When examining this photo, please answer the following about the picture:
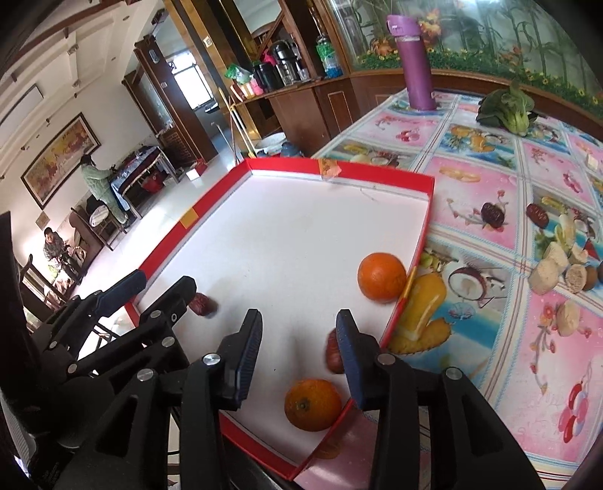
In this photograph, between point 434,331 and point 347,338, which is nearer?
point 347,338

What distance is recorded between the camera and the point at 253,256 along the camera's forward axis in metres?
0.222

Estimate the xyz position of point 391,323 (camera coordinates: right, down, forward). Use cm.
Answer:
(5.3, 3.9, 12.2)

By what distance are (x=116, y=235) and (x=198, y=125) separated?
7.220ft

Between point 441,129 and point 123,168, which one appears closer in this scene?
point 441,129

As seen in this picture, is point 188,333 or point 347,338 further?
point 188,333

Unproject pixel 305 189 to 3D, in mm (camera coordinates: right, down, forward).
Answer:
(8, -78, 271)

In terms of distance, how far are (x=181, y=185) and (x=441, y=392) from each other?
3.593 m

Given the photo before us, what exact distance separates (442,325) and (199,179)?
127.73 inches

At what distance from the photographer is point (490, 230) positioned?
0.160 m

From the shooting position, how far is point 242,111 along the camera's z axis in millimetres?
1727

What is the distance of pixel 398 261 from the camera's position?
0.142 metres

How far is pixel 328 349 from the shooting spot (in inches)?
5.43

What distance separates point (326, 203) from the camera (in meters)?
0.243

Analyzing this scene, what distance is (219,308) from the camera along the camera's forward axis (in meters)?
0.192

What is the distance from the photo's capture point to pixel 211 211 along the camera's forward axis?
11.67 inches

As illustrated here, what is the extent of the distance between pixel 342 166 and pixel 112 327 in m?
2.170

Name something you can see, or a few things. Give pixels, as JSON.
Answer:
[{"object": "red-rimmed tray", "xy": [419, 240]}]
